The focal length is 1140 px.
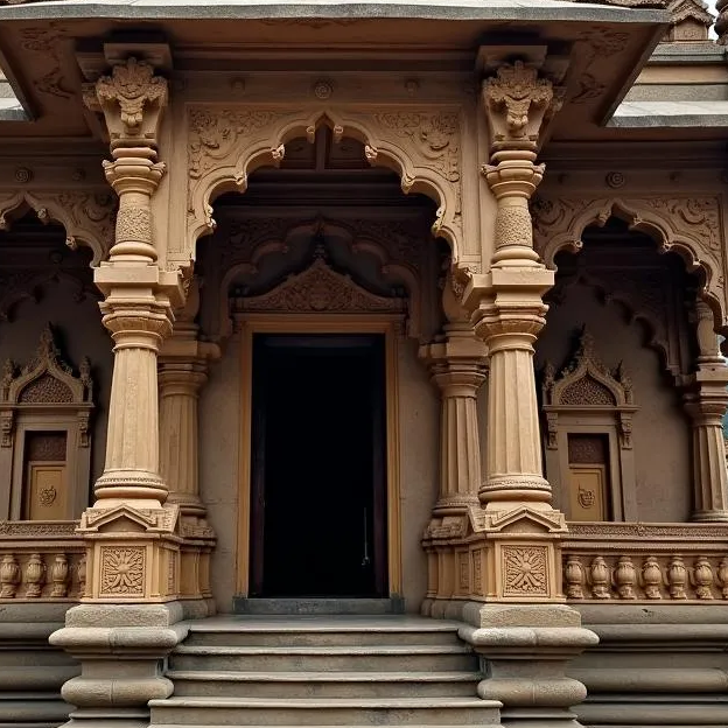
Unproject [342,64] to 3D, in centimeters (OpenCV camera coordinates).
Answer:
(-16, -231, 865)

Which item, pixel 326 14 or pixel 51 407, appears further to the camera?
pixel 51 407

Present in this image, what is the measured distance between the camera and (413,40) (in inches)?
330

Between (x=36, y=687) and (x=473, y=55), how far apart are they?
6.12 m

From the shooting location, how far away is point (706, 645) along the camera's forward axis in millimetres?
9483

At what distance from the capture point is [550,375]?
38.6 ft

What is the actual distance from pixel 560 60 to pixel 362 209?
9.98 feet

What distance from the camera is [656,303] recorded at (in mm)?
11934

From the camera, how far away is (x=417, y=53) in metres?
8.58

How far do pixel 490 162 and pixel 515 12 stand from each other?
1119 mm

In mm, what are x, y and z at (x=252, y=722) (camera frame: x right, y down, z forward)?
(-735, 2341, 7645)

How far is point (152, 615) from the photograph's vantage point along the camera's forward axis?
7672 mm

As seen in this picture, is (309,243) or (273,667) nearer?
(273,667)

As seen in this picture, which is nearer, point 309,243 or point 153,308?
point 153,308

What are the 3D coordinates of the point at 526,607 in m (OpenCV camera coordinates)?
(1.09, 1.62, 7.86)

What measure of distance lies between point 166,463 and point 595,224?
174 inches

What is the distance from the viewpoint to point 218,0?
849cm

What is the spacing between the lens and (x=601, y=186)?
33.4 feet

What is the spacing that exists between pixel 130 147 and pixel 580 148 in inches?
162

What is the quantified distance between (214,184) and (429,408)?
12.0 ft

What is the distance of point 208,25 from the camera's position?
8.08 metres
